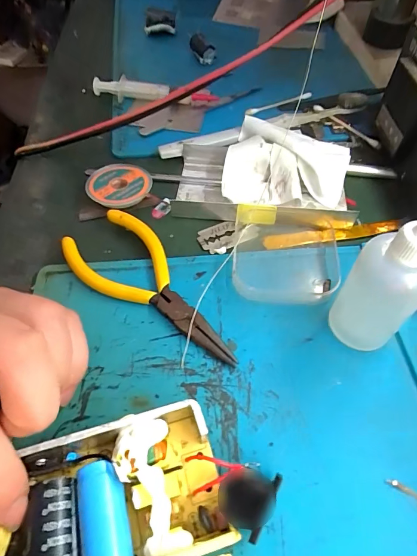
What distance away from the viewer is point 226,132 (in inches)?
11.58

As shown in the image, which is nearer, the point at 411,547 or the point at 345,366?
the point at 411,547

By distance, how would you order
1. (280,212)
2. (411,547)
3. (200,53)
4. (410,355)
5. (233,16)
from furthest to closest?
(233,16) → (200,53) → (280,212) → (410,355) → (411,547)

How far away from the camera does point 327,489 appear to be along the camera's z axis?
165 mm

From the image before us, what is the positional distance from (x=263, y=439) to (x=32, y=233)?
0.647 ft

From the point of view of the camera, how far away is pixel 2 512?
13.8cm

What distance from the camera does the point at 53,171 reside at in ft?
0.950

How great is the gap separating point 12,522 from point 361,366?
172 mm

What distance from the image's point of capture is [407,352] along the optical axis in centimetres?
19.7

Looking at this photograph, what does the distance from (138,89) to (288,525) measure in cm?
33.6

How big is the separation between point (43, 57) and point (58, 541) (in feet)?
3.353

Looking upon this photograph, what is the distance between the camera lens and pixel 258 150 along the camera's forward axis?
0.876 feet

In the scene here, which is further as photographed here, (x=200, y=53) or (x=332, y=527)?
(x=200, y=53)

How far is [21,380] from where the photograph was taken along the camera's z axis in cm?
13.5

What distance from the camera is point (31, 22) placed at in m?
0.895

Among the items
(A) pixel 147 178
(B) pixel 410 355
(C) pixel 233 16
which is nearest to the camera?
(B) pixel 410 355

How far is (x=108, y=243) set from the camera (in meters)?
0.248

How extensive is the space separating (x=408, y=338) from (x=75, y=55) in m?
0.465

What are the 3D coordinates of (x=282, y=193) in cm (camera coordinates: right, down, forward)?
(5.2, -5.9, 25.7)

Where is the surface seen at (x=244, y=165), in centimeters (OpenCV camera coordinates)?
(2.6, -8.3, 27.0)

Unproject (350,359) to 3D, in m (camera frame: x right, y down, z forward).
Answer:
(0.077, 0.044, 0.198)

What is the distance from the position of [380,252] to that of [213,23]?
378mm

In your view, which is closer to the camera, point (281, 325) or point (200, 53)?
point (281, 325)
